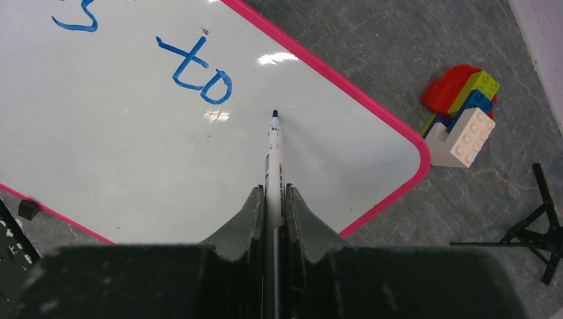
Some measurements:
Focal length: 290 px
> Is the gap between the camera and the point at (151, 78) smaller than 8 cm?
No
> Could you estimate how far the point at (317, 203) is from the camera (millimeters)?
~214 mm
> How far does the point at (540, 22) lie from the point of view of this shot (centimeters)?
~42.4 cm
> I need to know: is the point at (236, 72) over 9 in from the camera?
No
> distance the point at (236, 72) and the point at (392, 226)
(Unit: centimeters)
~31.8 cm
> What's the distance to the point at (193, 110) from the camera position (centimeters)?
~19.0 cm
